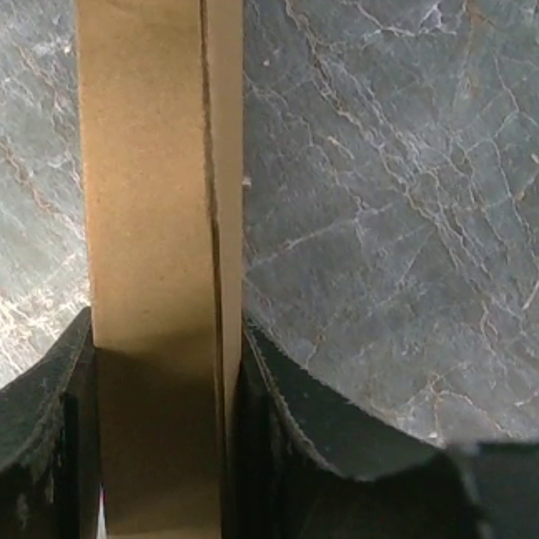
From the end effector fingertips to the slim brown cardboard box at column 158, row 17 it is seven centimetres.
